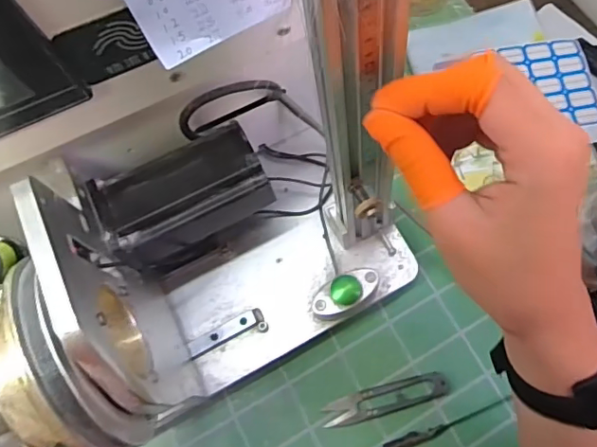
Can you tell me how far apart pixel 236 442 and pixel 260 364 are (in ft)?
0.203

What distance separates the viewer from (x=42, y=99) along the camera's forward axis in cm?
28.3

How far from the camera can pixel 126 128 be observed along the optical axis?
414 mm

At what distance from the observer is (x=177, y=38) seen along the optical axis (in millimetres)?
267

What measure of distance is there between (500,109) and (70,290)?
220 mm

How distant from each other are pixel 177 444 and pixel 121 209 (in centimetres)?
19.5

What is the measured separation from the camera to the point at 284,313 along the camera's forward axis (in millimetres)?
454

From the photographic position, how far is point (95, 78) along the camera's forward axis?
0.285m

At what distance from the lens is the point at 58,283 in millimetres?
281

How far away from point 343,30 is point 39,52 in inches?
5.68

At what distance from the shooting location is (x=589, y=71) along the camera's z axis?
48.9 centimetres

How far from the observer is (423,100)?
0.221 m

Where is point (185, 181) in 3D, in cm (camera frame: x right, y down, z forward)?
(-7.5, -3.1, 38.7)

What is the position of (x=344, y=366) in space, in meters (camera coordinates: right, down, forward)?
(0.041, 0.116, 0.450)

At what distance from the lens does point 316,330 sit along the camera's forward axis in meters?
0.443

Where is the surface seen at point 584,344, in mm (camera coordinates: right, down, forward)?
(147, 62, 261)

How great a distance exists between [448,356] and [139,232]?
259 millimetres

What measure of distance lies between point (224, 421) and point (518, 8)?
19.00 inches
